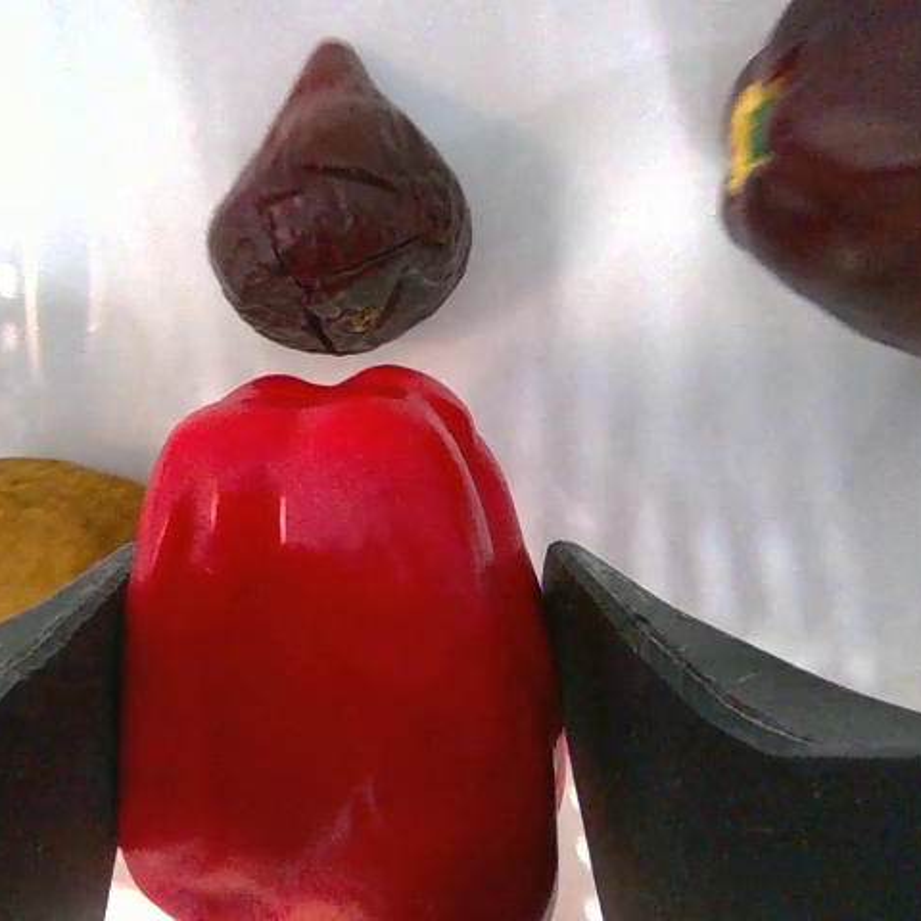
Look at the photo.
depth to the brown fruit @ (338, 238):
14 cm
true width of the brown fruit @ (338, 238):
4 cm
